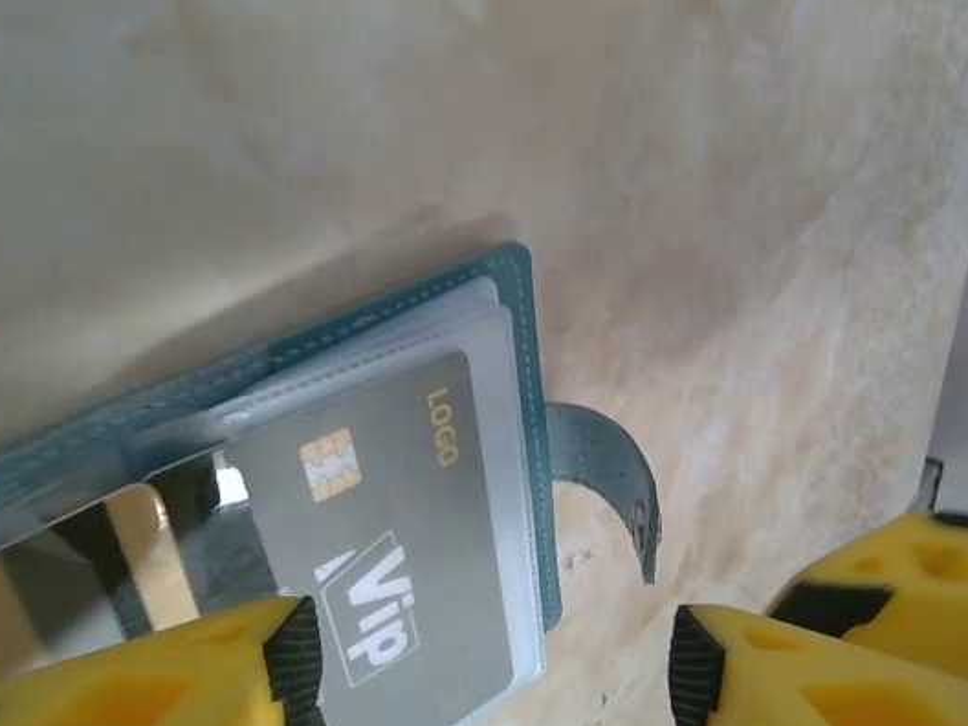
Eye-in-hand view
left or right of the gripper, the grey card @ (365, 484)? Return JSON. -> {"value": "left"}
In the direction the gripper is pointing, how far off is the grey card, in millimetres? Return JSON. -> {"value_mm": 31}
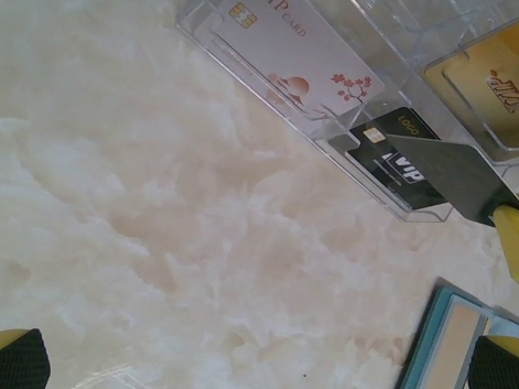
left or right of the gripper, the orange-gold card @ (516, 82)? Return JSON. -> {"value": "right"}
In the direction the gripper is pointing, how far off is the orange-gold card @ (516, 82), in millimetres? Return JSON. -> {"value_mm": 152}
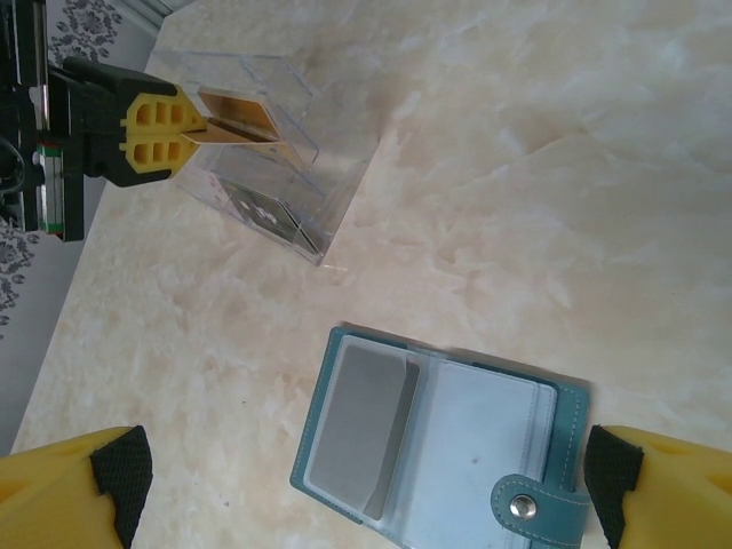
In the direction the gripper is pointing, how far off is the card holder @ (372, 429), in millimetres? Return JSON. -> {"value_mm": 125}
